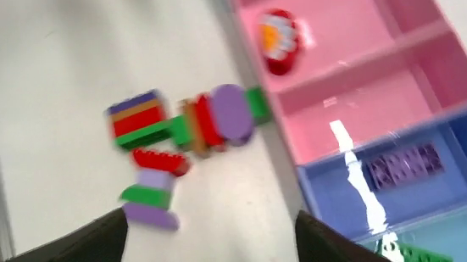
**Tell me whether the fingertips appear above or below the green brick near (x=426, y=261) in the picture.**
above

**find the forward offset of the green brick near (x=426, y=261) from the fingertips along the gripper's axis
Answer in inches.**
2 in

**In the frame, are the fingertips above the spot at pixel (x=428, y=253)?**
yes

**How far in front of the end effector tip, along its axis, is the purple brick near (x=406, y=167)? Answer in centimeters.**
13 cm

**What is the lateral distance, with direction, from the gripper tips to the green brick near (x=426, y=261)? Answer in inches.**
right by 8 in

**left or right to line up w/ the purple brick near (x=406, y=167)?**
right

